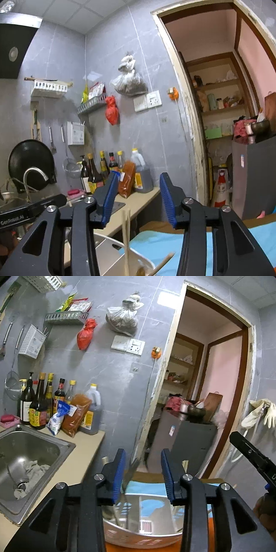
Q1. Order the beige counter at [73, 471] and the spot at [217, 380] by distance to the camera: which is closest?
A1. The beige counter at [73, 471]

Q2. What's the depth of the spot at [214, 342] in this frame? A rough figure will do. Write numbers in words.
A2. One hundred fifty-one centimetres

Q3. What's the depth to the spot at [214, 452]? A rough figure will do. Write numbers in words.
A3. Ninety-nine centimetres

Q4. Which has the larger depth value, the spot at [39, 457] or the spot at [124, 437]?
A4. The spot at [124, 437]

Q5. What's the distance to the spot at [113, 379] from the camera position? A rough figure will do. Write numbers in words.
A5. Sixty-nine centimetres

